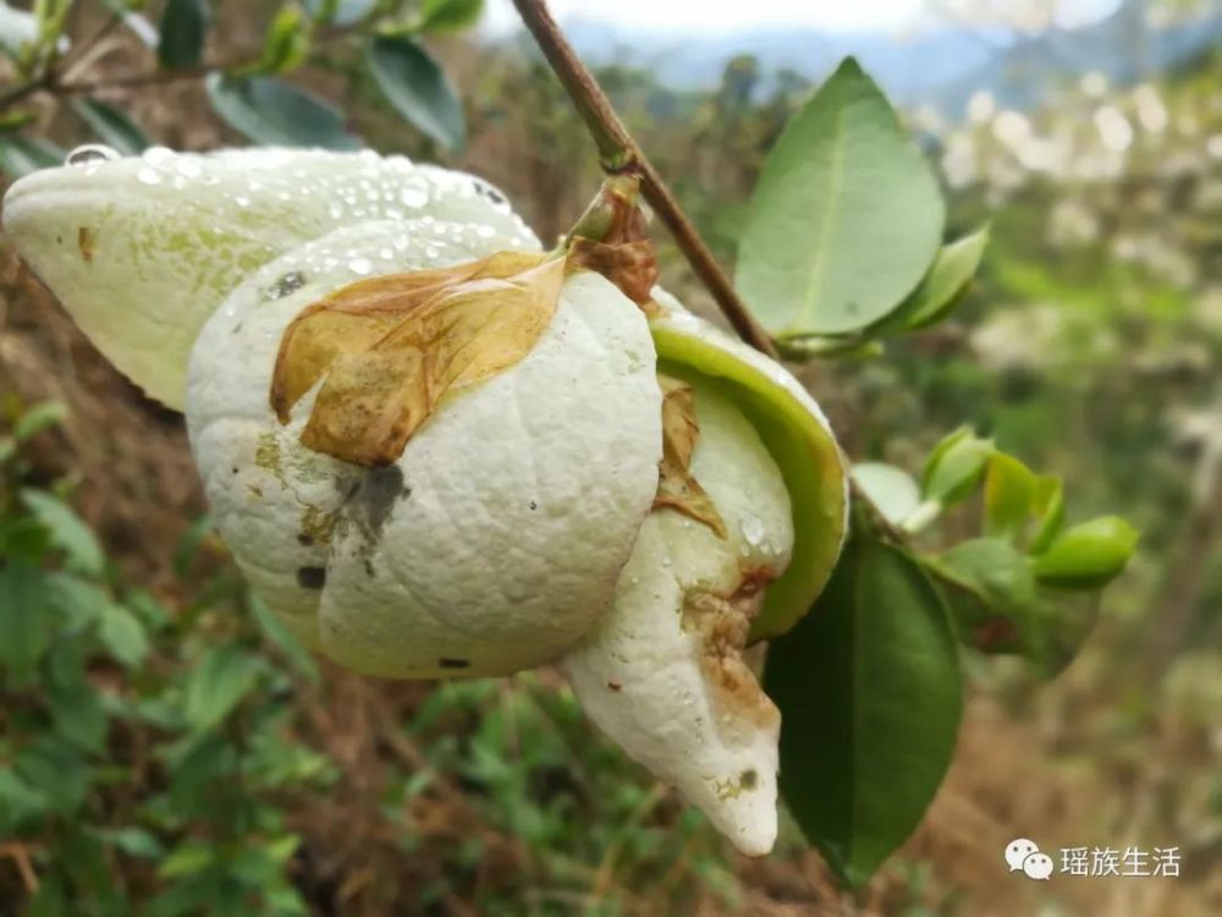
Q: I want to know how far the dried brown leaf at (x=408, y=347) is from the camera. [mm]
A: 195mm
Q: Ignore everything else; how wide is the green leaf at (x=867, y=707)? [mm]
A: 29mm
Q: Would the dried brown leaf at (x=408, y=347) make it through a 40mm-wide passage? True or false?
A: true
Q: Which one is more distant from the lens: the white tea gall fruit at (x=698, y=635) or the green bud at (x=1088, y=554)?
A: the green bud
